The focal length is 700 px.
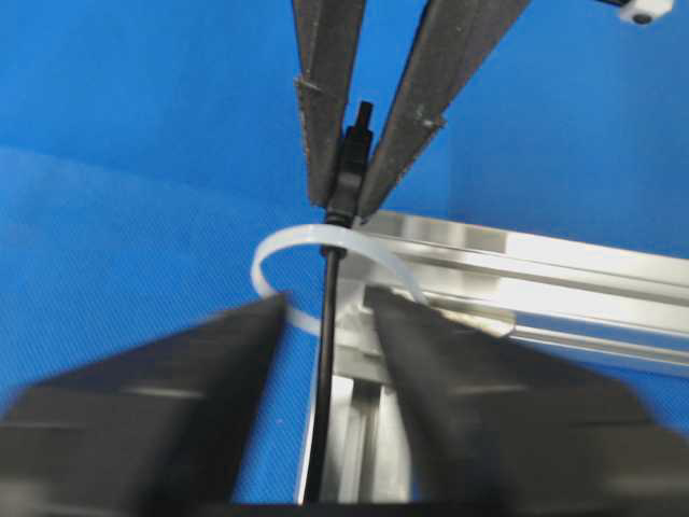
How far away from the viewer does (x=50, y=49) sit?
0.848ft

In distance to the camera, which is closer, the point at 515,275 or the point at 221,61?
the point at 515,275

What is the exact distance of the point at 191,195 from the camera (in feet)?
0.757

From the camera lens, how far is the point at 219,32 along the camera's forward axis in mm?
271

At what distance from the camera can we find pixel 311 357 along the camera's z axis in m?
0.206

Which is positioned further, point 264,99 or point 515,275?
point 264,99

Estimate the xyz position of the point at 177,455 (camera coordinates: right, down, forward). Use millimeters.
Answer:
(-21, 24, 89)

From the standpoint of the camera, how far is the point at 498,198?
0.243 m

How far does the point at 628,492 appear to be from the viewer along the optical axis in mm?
78

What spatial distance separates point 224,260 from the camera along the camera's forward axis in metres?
0.219

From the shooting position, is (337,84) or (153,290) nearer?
(337,84)

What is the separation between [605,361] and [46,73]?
21.3cm

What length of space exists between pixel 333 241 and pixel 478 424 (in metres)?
0.058

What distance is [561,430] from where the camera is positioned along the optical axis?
0.081 meters

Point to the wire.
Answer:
(328, 357)

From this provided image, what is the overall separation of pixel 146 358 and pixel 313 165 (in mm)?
61

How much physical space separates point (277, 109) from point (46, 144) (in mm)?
80

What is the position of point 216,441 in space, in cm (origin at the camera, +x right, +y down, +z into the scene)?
(-2.1, 2.9, 11.9)
